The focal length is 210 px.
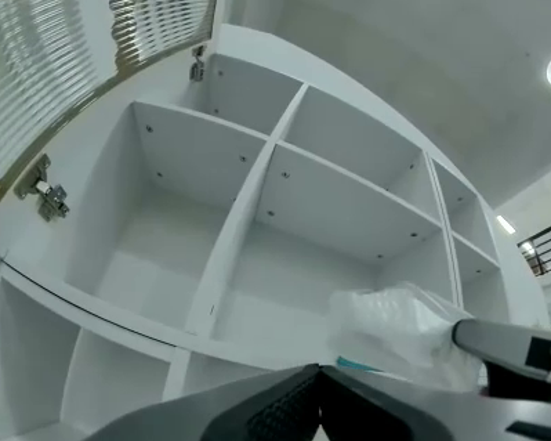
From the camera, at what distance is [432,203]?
0.428m

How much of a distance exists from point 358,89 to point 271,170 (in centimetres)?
159.6

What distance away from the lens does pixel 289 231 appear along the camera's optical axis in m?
0.550

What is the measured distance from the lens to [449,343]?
11.2 centimetres

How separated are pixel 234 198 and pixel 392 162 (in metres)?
0.515

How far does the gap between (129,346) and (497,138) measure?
520.8 centimetres

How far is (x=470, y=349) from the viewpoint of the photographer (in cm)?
8.8

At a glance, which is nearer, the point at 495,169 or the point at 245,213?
the point at 245,213

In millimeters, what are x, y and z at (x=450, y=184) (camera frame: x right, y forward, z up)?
(590, 571, 151)

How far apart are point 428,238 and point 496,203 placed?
570.4 centimetres

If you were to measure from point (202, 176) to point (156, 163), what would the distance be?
120mm

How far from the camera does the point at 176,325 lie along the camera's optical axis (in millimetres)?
384

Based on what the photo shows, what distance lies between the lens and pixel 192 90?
54.6 cm

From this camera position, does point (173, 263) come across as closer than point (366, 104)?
Yes

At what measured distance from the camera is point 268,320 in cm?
42.5

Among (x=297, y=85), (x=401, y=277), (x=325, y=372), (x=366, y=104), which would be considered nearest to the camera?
(x=325, y=372)

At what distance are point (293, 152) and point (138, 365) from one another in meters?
0.492

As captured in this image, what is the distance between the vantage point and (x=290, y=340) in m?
0.408

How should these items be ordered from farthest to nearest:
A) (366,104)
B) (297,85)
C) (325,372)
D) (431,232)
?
(366,104), (297,85), (431,232), (325,372)

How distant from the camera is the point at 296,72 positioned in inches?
51.03

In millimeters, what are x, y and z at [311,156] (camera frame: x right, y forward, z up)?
(60, 361, 112)

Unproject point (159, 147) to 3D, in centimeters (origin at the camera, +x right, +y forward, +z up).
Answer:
(-24.9, 43.4, 16.0)

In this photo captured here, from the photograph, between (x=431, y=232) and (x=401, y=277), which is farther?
(x=401, y=277)
